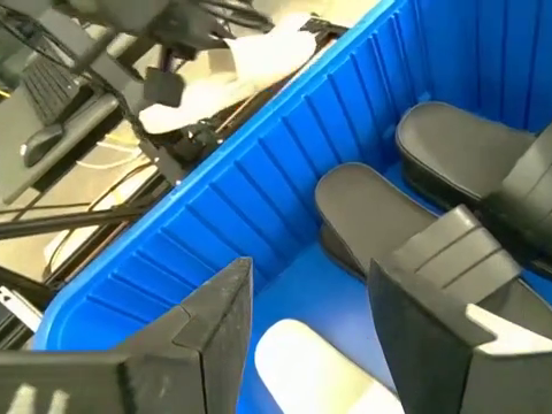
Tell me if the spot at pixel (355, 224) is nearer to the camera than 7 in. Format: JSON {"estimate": false}
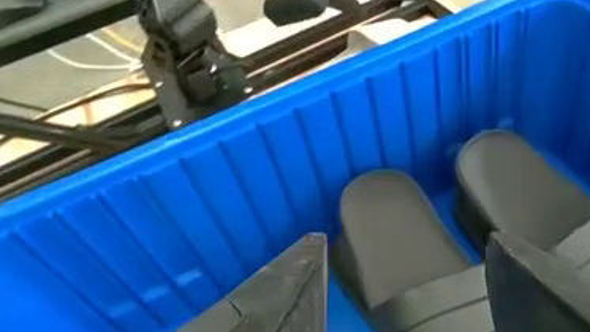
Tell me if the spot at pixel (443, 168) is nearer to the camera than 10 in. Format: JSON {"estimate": false}
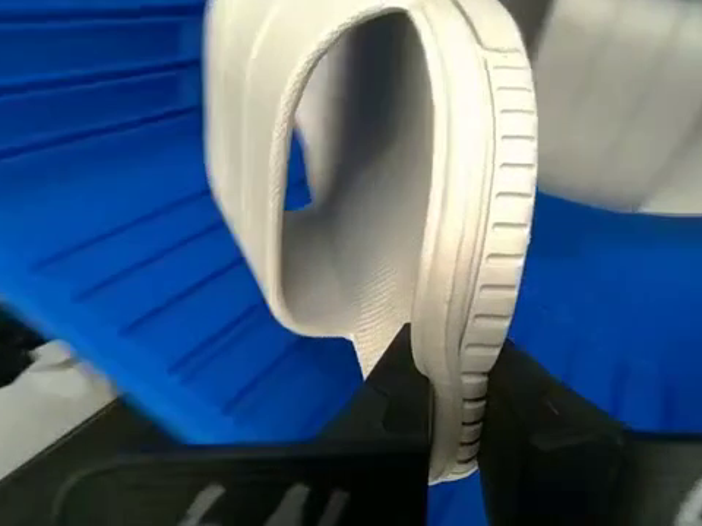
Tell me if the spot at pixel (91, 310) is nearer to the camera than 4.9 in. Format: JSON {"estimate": false}
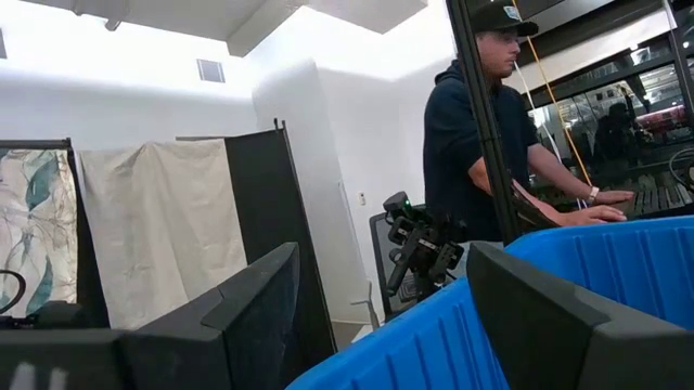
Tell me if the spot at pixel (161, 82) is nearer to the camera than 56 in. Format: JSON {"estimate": false}
